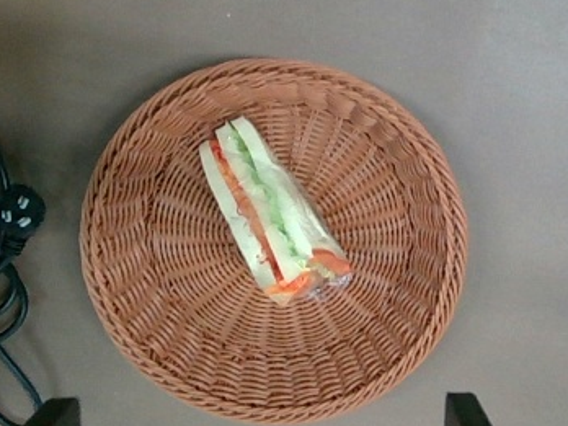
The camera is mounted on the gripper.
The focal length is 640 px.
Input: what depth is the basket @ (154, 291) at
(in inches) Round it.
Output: Its depth is about 20 in.
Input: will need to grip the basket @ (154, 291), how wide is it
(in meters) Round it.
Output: My estimate is 0.29 m.
